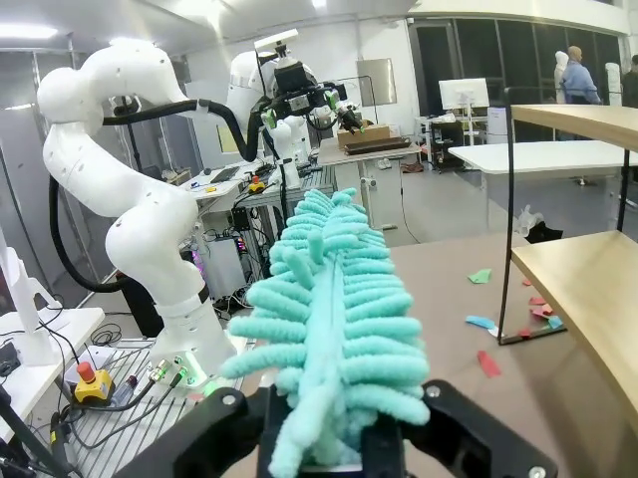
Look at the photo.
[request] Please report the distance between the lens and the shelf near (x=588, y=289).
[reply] 0.30 metres
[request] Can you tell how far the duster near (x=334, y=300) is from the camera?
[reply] 0.12 metres
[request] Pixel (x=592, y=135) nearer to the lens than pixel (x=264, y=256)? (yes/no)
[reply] Yes
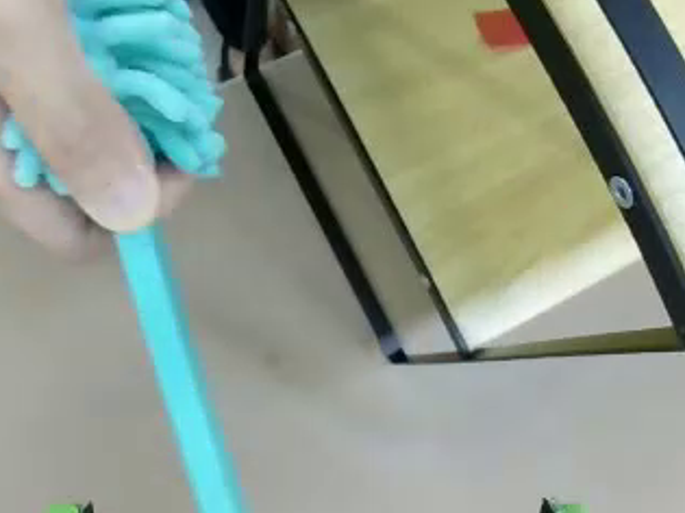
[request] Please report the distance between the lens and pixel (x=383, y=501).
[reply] 0.47 metres
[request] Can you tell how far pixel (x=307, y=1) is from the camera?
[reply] 0.34 metres
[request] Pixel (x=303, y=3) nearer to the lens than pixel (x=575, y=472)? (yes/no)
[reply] Yes
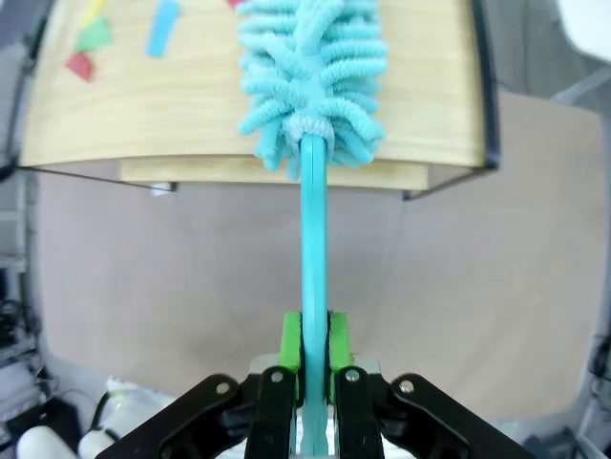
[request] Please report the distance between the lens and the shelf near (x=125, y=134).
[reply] 0.23 metres
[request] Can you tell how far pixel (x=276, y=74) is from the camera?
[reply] 0.13 metres
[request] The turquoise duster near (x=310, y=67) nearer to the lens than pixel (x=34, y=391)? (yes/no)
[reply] Yes
